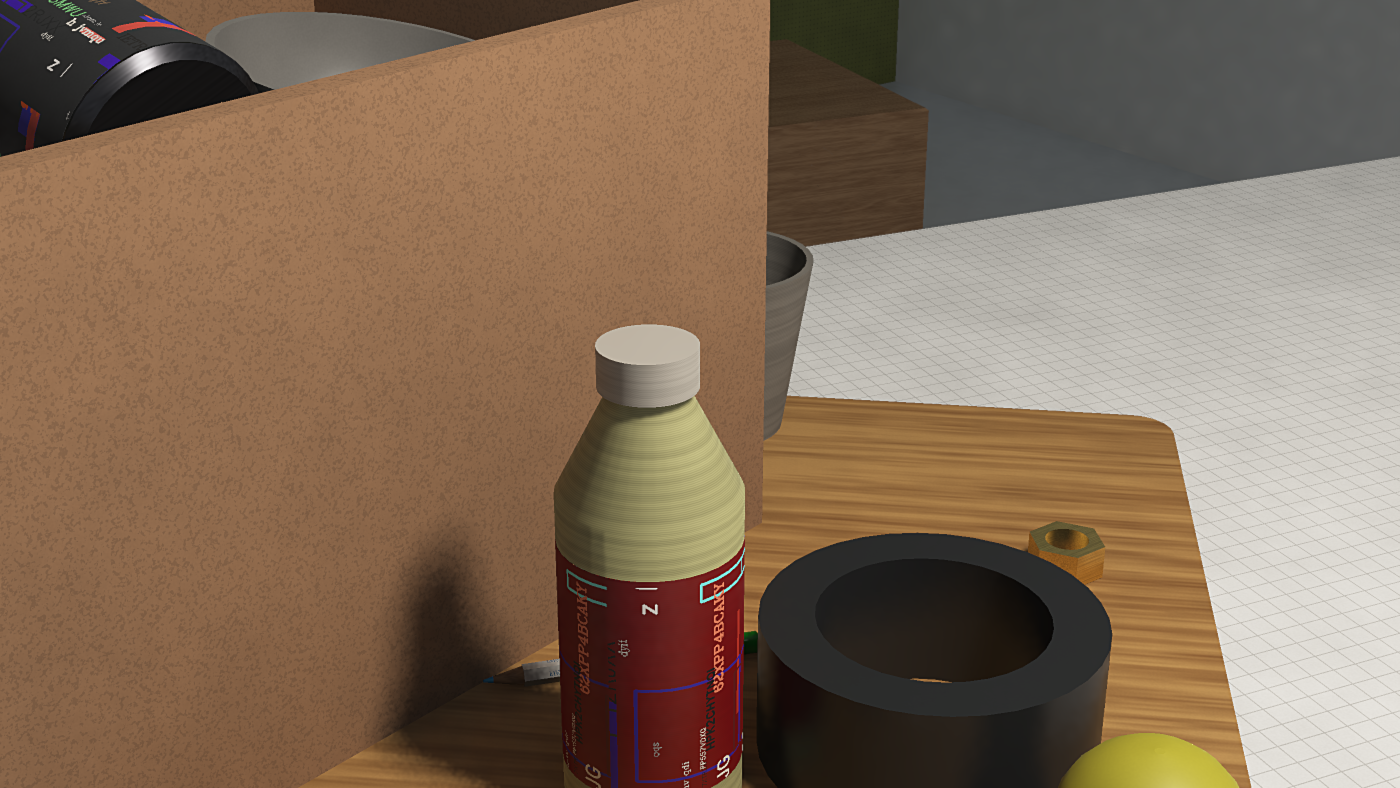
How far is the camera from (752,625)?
2.235ft

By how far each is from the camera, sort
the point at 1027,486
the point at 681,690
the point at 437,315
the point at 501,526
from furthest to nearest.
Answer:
the point at 1027,486
the point at 501,526
the point at 437,315
the point at 681,690

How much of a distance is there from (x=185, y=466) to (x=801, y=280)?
335 mm

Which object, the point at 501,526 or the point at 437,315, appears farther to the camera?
the point at 501,526

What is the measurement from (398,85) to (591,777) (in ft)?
0.707

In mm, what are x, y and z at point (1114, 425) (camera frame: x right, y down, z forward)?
(187, 14, 838)

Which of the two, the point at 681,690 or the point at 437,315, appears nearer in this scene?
the point at 681,690

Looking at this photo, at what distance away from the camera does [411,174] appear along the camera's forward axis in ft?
1.830

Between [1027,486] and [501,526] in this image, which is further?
[1027,486]

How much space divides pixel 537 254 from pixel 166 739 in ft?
0.627

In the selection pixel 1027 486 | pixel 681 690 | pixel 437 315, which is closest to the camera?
pixel 681 690

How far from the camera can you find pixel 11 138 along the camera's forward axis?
0.576 metres

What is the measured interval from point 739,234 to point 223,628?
24.6 centimetres

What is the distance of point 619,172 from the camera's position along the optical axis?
2.065ft

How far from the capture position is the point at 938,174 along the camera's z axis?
3615mm

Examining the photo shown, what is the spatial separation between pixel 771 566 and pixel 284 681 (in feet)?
0.707

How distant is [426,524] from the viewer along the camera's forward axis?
1.981ft

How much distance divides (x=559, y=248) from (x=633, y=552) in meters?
0.133

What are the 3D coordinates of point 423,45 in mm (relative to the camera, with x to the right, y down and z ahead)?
(-108, -136, 724)

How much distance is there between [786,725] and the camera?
0.577 m

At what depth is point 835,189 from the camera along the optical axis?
2889 mm

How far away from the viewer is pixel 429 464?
597mm

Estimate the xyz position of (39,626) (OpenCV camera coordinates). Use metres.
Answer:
(-0.178, 0.063, 0.500)
